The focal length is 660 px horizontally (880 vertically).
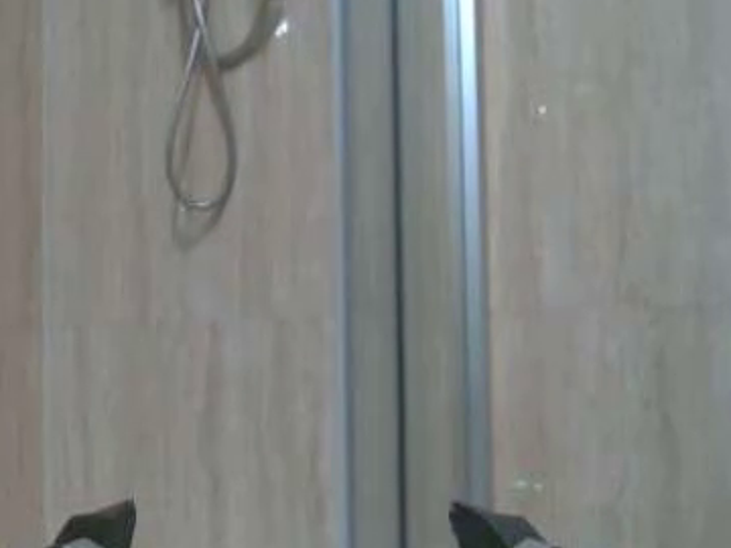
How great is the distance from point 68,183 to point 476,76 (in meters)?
0.748

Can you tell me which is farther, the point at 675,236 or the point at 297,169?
the point at 297,169

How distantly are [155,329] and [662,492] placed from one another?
0.786m

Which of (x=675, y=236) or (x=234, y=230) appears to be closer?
(x=675, y=236)

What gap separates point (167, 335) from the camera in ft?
3.649

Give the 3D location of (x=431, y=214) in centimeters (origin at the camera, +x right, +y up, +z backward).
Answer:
(8.9, 6.2, -96.7)

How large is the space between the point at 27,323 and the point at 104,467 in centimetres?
25.2

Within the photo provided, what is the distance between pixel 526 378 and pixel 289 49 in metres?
0.536

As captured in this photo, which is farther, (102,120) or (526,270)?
(102,120)

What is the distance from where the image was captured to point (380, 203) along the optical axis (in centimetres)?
62.7

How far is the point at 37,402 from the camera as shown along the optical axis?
45.83 inches

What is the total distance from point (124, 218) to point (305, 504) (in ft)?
1.647

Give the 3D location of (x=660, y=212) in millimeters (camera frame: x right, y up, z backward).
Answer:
(377, 59, -931)

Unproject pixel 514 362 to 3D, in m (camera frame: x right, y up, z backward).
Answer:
(0.204, -0.094, -0.965)

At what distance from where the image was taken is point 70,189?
1.187 metres

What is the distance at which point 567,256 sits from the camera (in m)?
0.958

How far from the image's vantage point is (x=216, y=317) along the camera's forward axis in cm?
109.1

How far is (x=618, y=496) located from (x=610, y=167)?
12.89 inches

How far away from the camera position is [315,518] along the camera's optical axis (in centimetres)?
102.0

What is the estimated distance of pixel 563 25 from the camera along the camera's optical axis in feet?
3.209

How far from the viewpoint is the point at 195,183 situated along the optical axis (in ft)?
3.672
